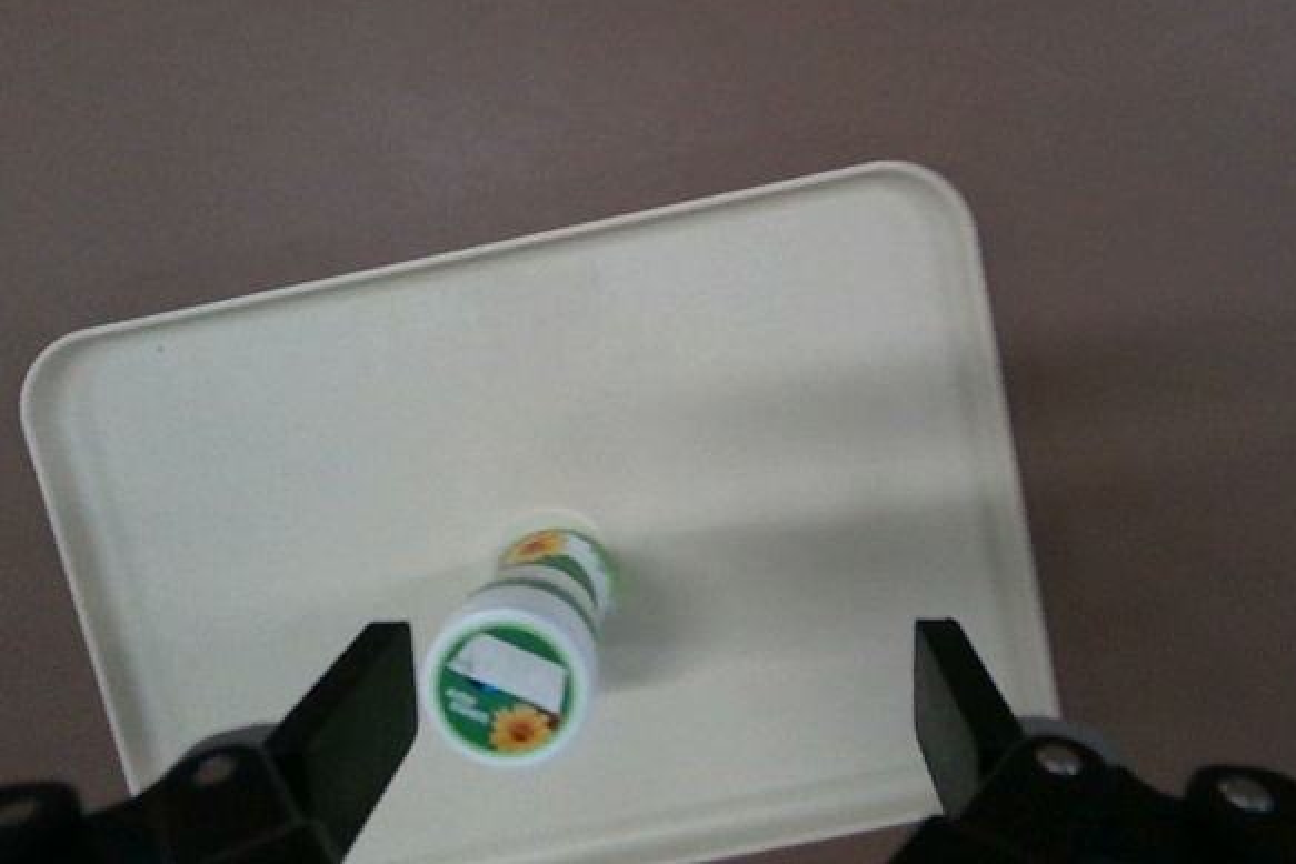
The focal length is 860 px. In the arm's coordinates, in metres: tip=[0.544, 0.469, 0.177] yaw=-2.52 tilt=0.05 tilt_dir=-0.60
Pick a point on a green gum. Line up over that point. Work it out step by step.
Green gum: pixel (521, 654)
Going straight down, the gripper lands at: (708, 429)
Error right in the picture ≈ -0.052 m
Error up in the picture ≈ -0.047 m
Picture right, in the arm's axes = (cos(yaw), sin(yaw)) = (cos(-2.52), sin(-2.52)) = (-0.813, -0.582)
Picture up, in the arm's axes = (-sin(yaw), cos(yaw)) = (0.582, -0.813)
Move = error right * picture right + error up * picture up = -0.052 * (-0.813, -0.582) + (-0.047) * (0.582, -0.813) = (0.015, 0.068) m
Goal = tip + move = (0.544, 0.469) + (0.015, 0.068) = (0.559, 0.537) m
Length of the move = sqrt(0.015^2 + 0.068^2) = 0.070 m
Lined up before the move (within 0.02 m)? 0.070 >= 0.02, so no
